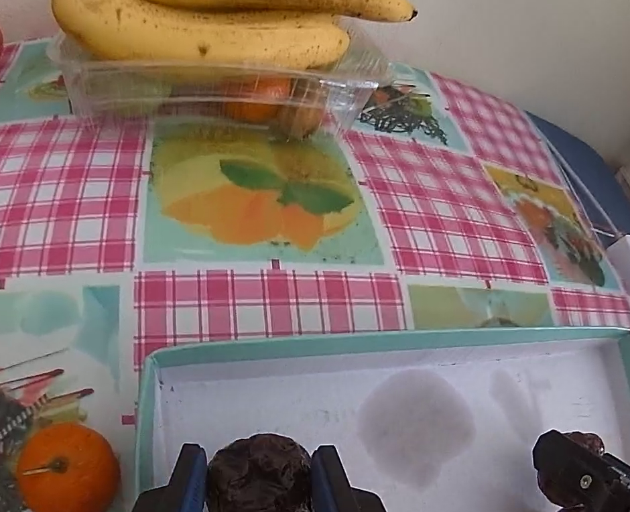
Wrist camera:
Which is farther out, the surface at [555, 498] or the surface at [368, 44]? The surface at [368, 44]
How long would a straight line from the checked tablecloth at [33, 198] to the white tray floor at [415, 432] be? About 20.6 cm
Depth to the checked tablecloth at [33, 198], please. About 16.4 cm
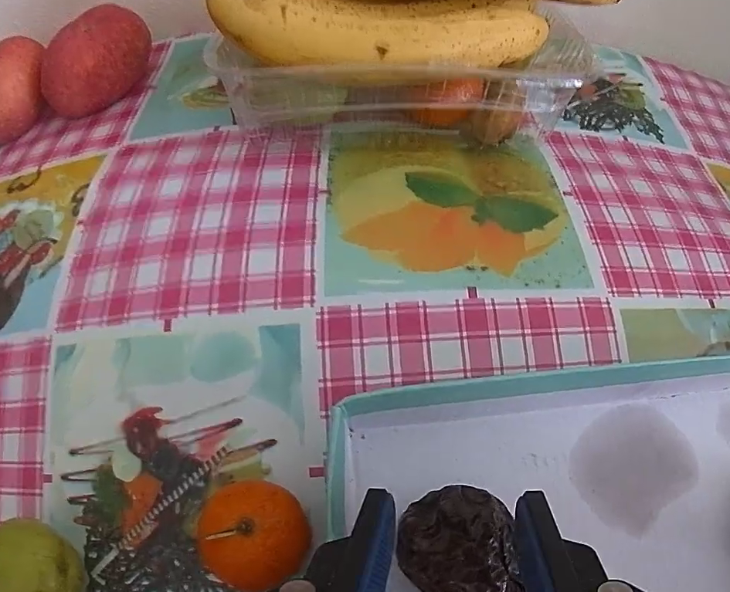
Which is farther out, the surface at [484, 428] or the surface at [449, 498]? The surface at [484, 428]
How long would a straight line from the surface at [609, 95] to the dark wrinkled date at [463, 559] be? About 30.6 cm
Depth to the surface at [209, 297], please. About 18.3 cm
